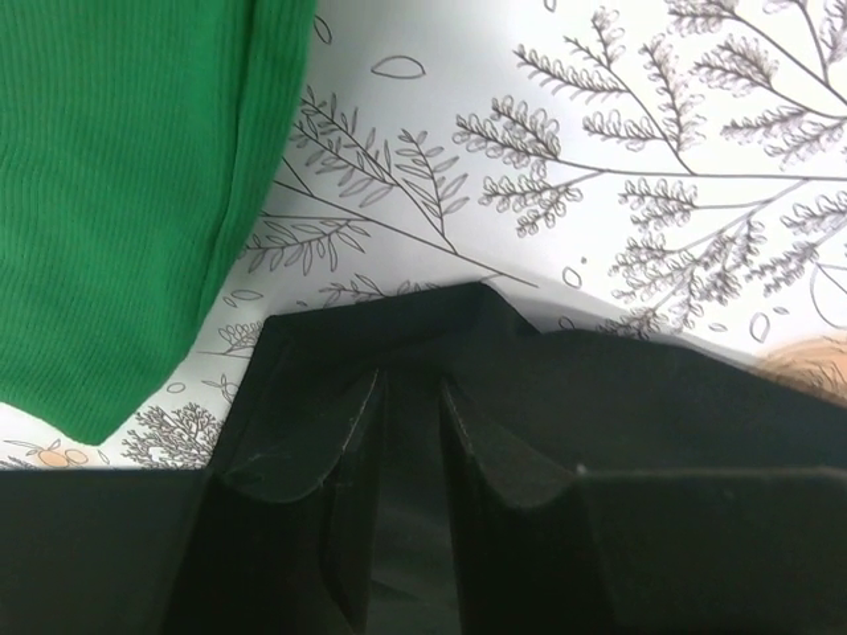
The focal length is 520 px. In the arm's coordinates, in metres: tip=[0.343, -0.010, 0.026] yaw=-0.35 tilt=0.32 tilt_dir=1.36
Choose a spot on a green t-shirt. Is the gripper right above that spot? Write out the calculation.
Green t-shirt: at (148, 111)
Where the gripper would land: (410, 364)
Gap right in the image ≈ -0.052 m
Gap up in the image ≈ 0.075 m
Image right, in the arm's axes = (cos(yaw), sin(yaw)) = (cos(-0.35), sin(-0.35)) = (0.939, -0.343)
Image up, in the arm's axes = (-sin(yaw), cos(yaw)) = (0.343, 0.939)
Move = gap right × image right + gap up × image up = -0.052 × (0.939, -0.343) + 0.075 × (0.343, 0.939) = (-0.023, 0.088) m
Target = tip + move = (0.343, -0.010) + (-0.023, 0.088) = (0.320, 0.078) m
Distance to move = √((-0.023)² + 0.088²) = 0.091 m
Lined up (within 0.02 m)? 0.091 ≥ 0.02, so no
